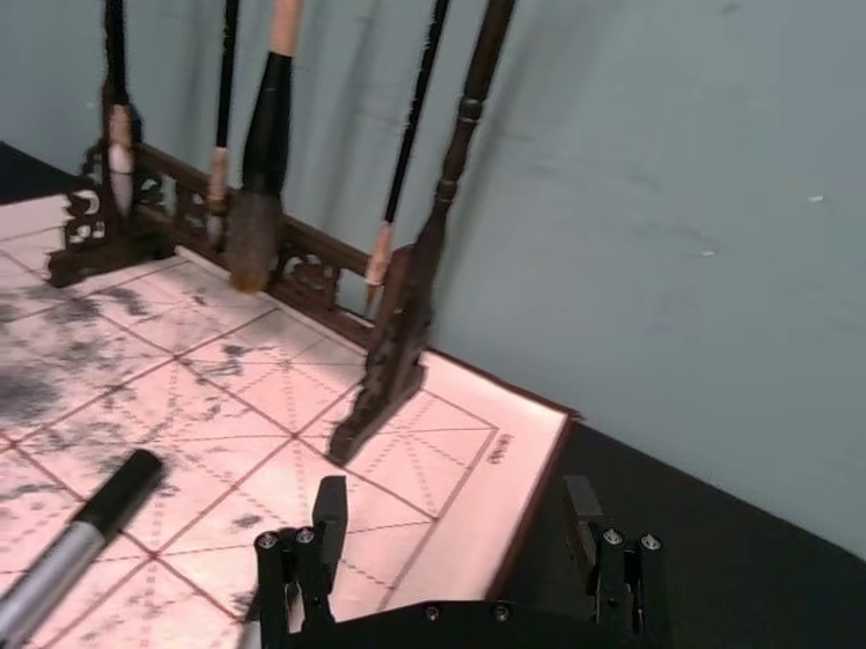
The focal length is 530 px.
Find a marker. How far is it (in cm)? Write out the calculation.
Position in the image: (75, 542)
Opposite edges: (58, 534), (92, 563)
Size in pixels = sqrt((92 - 58)^2 + (563 - 534)^2) = 45 px
Physical size: about 1.9 cm
Depth = focal length * physical size / size in pixels = 530 * 1.9 / 45 = 22.4 cm
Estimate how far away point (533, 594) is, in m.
0.275
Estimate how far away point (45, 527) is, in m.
0.242
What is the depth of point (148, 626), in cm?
21.9
